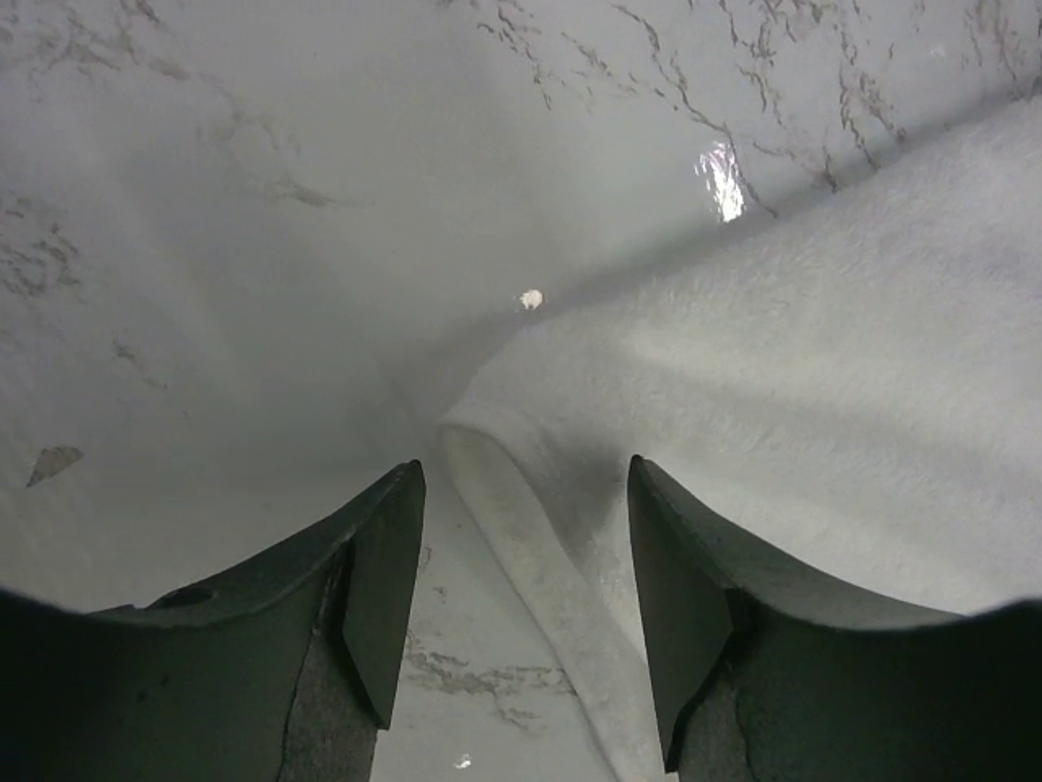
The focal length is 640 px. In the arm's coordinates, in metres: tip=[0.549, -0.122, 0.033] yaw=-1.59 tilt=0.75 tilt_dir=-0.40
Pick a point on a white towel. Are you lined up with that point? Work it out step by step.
White towel: pixel (831, 375)
Where the gripper would land if lowered straight down: (506, 457)
Gap right in the picture ≈ 0.096 m
Gap up in the picture ≈ 0.016 m
Picture right, in the arm's axes = (cos(yaw), sin(yaw)) = (cos(-1.59), sin(-1.59)) = (-0.019, -1.000)
Picture up, in the arm's axes = (-sin(yaw), cos(yaw)) = (1.000, -0.019)
Move = gap right × picture right + gap up × picture up = 0.096 × (-0.019, -1.000) + 0.016 × (1.000, -0.019) = (0.014, -0.096) m
Target = tip + move = (0.549, -0.122) + (0.014, -0.096) = (0.563, -0.218) m
Length of the move = √(0.014² + (-0.096)²) = 0.097 m
Lined up (within 0.02 m)? 0.097 ≥ 0.02, so no
